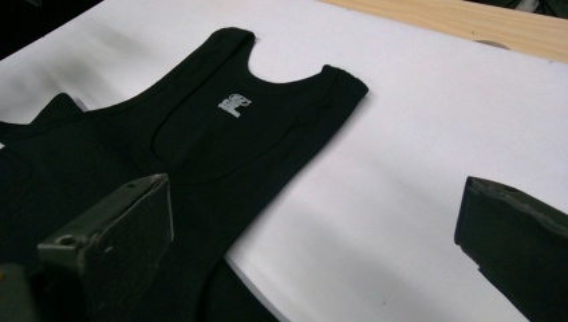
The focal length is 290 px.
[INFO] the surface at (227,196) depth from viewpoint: 22 cm
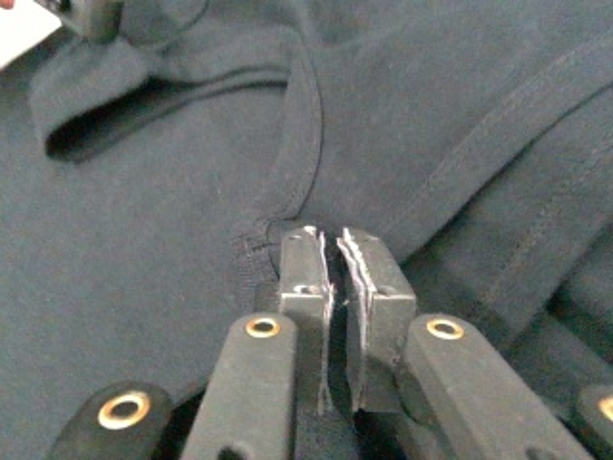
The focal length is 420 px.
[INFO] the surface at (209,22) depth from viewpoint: 20 cm
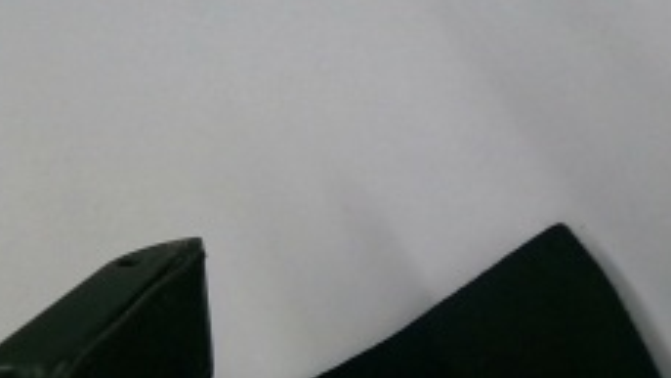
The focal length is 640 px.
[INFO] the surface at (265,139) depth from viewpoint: 17 cm
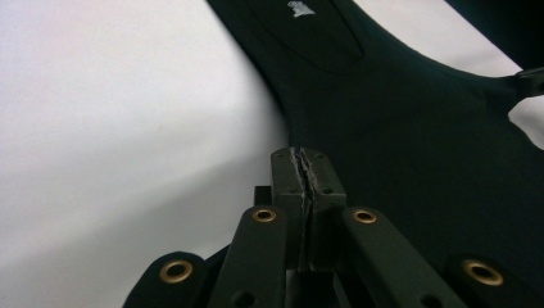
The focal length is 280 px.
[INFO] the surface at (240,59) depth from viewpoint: 22 cm
